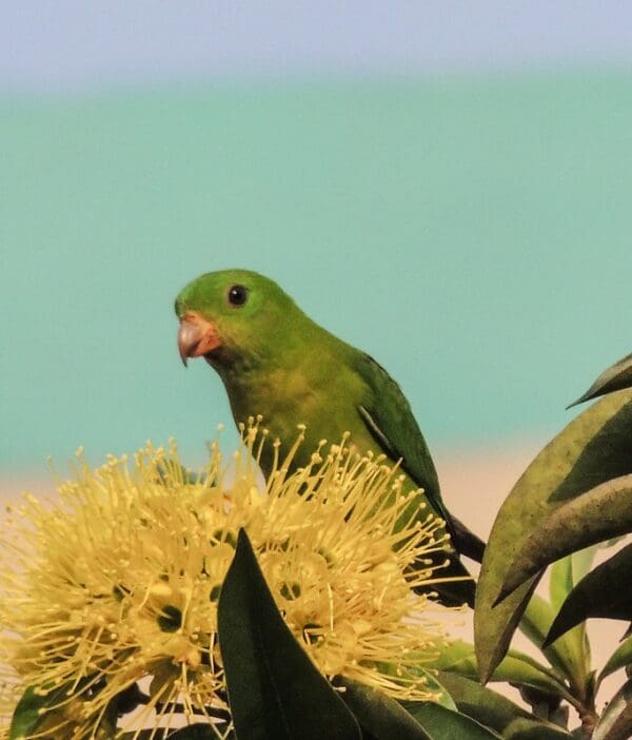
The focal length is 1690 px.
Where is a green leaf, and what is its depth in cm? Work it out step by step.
Pixel: (504, 670)
Opposite edges: (439, 655), (563, 684)
Size in pixels = √((563 − 439)² + (684 − 655)²) = 127 px
True size ≈ 3.6 cm
Distance = focal length × true size ÷ size in pixels = 1690 × 3.6 ÷ 127 = 47.9 cm
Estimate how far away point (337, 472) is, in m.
0.402
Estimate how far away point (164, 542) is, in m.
0.387
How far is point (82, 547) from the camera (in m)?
0.393
